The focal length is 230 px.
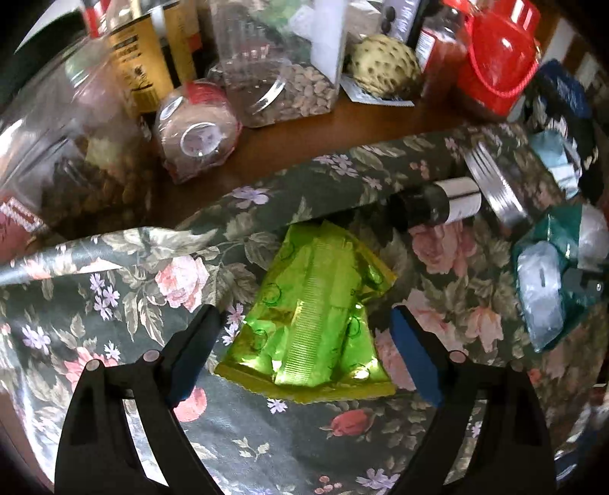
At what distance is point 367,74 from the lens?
0.540 feet

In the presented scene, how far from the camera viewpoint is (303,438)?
0.088 m

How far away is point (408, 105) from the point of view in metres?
0.193

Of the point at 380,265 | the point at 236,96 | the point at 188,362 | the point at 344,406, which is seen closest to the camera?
the point at 188,362

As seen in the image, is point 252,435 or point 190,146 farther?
point 190,146

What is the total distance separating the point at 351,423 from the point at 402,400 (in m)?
0.029

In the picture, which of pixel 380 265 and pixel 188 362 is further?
pixel 380 265

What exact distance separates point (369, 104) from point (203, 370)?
9.74 inches

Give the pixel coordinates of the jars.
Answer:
[57, 126]

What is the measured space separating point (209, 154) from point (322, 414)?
0.541ft

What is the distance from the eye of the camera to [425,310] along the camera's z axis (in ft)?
0.378

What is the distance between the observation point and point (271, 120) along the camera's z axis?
0.165 m

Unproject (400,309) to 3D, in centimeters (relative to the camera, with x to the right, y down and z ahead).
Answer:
(4.6, 3.1, 10.3)

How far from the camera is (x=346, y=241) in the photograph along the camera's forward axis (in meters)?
0.109

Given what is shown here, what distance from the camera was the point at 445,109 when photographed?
0.658ft

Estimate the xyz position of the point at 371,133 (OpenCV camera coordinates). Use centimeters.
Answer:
(5.5, -9.3, 17.2)

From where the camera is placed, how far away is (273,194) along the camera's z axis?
10.4 cm

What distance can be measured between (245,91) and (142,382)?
0.182m
